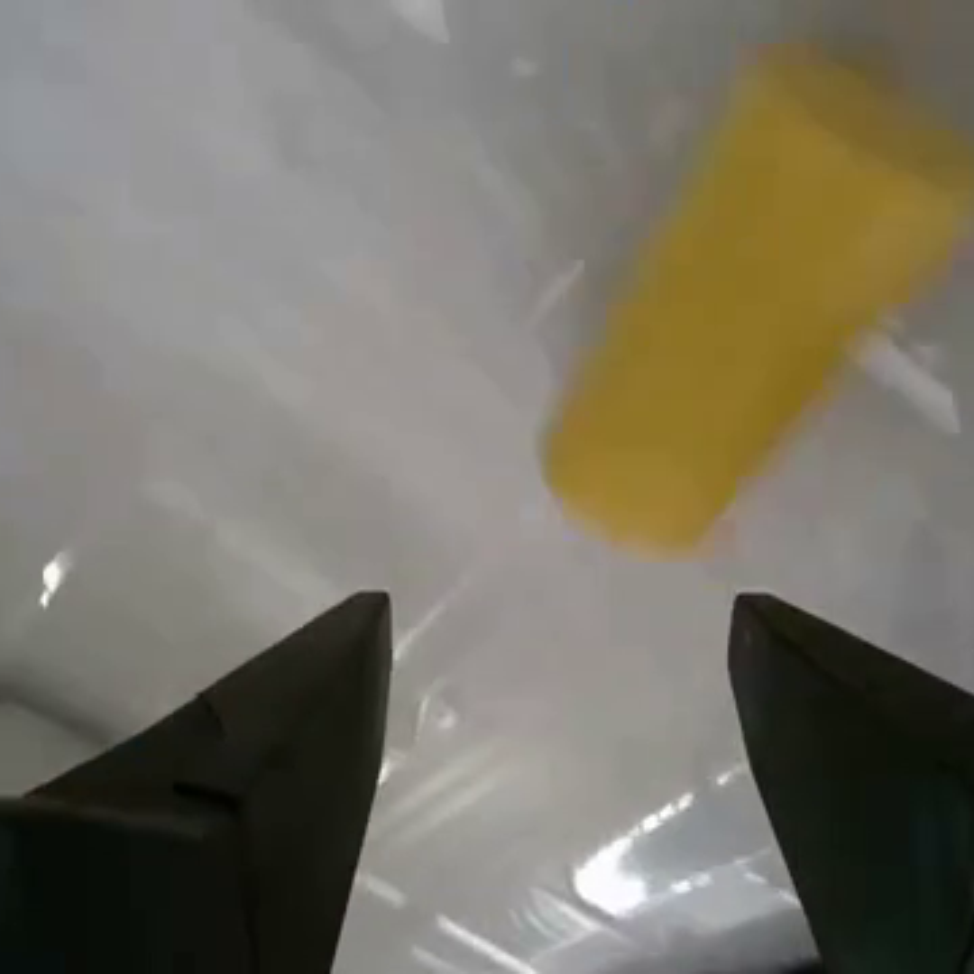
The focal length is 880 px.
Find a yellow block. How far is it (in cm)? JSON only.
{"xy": [815, 228], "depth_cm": 9.8}
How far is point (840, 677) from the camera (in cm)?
8.1
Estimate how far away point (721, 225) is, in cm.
10.4
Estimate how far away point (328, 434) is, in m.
0.166
